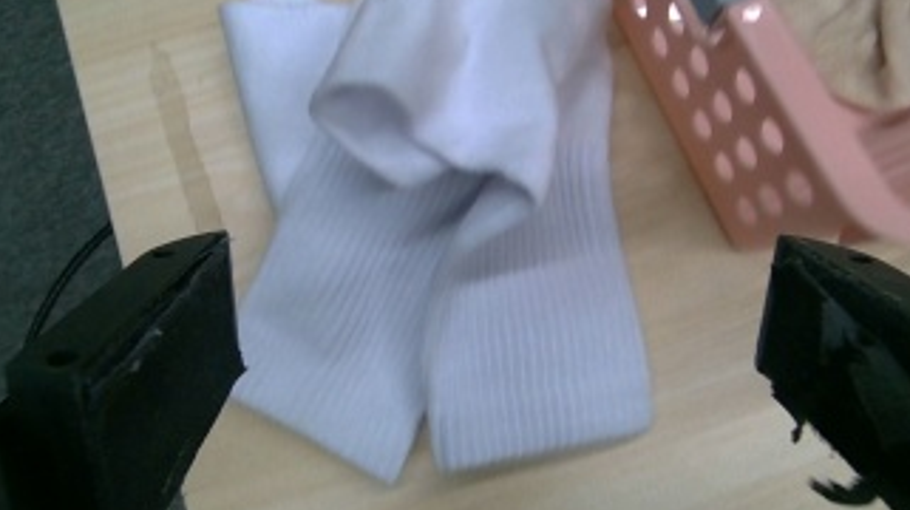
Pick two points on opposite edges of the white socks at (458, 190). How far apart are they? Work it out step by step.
Actual size ~ 11.7 cm
Edges: (275, 211), (608, 174)
Size in the image = sqrt((608 - 275)**2 + (211 - 174)**2) = 335 px
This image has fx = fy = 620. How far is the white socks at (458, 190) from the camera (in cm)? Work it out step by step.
Distance from the camera = focal length * actual size / size in the image = 620 * 11.7 / 335 = 21.7 cm
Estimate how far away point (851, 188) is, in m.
0.127
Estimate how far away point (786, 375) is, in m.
0.089
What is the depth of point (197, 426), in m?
0.082
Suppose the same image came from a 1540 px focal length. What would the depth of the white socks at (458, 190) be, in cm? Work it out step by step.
Distance from the camera = focal length * actual size / size in the image = 1540 * 11.7 / 335 = 53.8 cm
